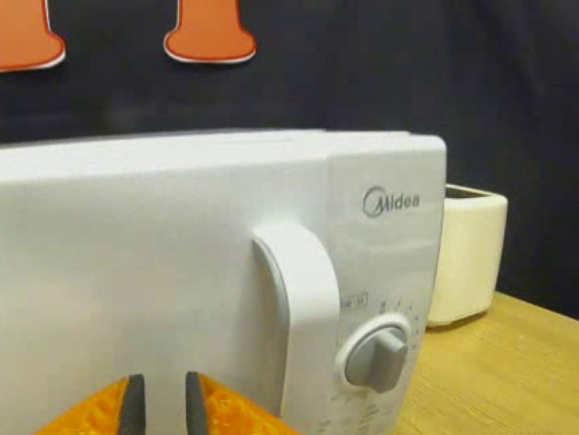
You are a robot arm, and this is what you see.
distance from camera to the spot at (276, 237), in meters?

0.16 m

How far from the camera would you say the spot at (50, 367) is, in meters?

0.13 m

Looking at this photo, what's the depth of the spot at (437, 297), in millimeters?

465 mm

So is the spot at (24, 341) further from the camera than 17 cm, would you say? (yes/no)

no

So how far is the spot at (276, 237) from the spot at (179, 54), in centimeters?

56 cm

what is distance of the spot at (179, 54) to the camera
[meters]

0.60 m

